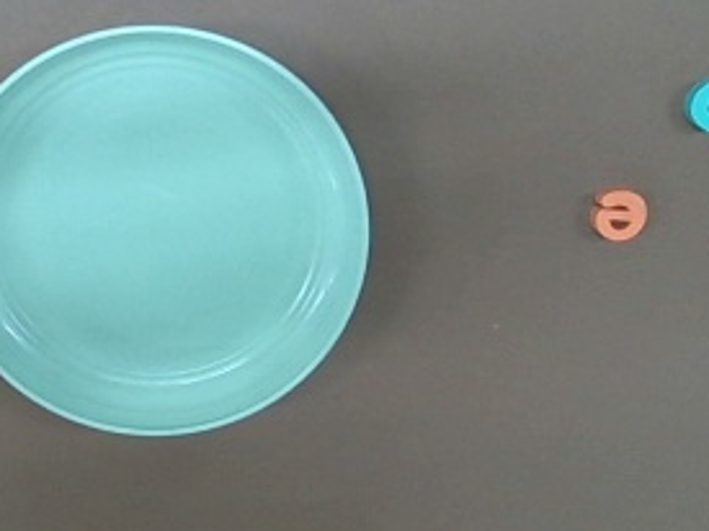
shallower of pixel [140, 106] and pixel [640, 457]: pixel [140, 106]
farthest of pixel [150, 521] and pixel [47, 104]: pixel [150, 521]
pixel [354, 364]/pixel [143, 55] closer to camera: pixel [143, 55]
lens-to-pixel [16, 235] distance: 45.7 centimetres
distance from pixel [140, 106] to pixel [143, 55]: 2.5 centimetres
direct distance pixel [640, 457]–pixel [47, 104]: 36.2 centimetres
